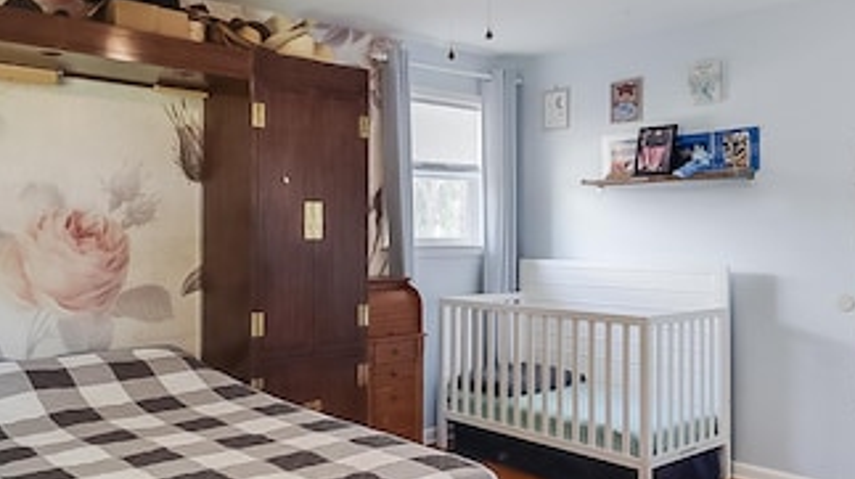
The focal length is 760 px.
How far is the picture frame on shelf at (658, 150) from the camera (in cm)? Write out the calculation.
Edge pixels: (655, 125), (655, 176)
Physical span ≈ 28.6 cm
Apparent span = 176 - 125 = 51 px
Depth = focal length * physical span / apparent span = 760 * 28.6 / 51 = 426.2 cm
